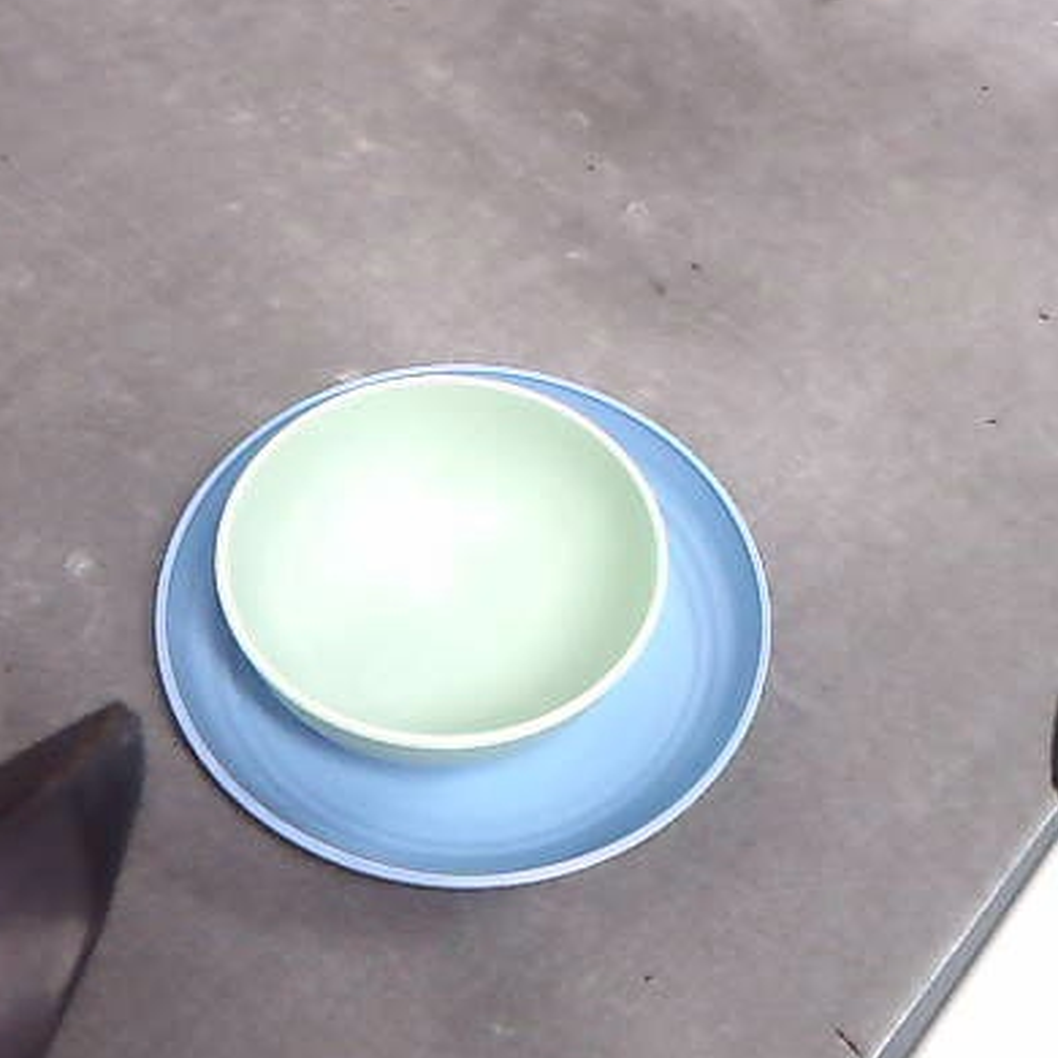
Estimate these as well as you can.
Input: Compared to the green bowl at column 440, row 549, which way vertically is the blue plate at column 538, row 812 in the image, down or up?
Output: down
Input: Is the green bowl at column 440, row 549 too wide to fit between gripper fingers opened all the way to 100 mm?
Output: yes
